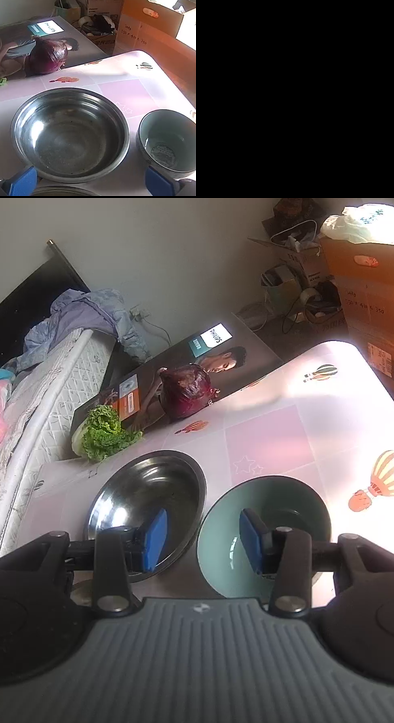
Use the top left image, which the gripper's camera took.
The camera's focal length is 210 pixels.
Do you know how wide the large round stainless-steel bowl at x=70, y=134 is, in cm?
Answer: Approx. 16.5 centimeters
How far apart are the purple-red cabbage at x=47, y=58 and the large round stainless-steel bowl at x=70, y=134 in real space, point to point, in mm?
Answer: Approx. 216 millimeters
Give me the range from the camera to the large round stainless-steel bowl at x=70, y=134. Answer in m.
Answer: Approx. 0.337 meters
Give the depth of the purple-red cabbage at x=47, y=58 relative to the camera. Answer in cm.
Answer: Approx. 46.5 centimeters
